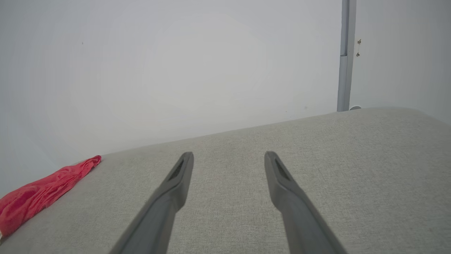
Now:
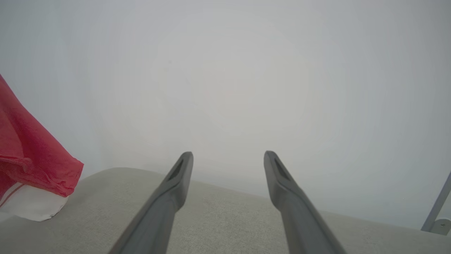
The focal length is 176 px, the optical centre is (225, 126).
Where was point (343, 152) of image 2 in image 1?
[259, 76]
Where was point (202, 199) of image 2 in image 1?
[156, 150]
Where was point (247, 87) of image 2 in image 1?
[165, 45]
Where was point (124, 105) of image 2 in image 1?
[59, 104]
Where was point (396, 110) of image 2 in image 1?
[283, 27]
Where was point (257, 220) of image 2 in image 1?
[200, 144]
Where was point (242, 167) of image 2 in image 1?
[191, 119]
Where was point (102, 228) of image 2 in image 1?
[73, 199]
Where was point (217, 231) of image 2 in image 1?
[170, 161]
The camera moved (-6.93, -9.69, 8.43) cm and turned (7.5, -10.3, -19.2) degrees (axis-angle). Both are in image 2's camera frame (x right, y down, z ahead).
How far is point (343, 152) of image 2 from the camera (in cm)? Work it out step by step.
Match in image 1: (259, 76)
Lens distortion: small
Without the rotation = (259, 76) rotated by (-7.5, 10.3, 19.2) degrees = (303, 117)
Shift in x = 303 − 343 = -40 px
Pixels from centre = 303 − 225 = 78 px
Depth = (focal length × move right − pixels from centre × move ahead) / shift = (176 × (-6.93) − 78 × 8.43) / (-40) = (-1219.68 − 657.54) / (-40) = -1877.22 / (-40) = 46.9 cm
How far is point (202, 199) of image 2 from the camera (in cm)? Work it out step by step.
Match in image 1: (156, 150)
Lens distortion: small
Without the rotation = (156, 150) rotated by (-7.5, 10.3, 19.2) degrees = (182, 153)
Shift in y = 153 − 199 = -46 px
Pixels from centre = 153 − 126 = 27 px
Depth = (focal length × move down − pixels from centre × move ahead) / shift = (176 × (-9.69) − 27 × 8.43) / (-46) = (-1705.44 − 227.61) / (-46) = -1933.05 / (-46) = 42.0 cm
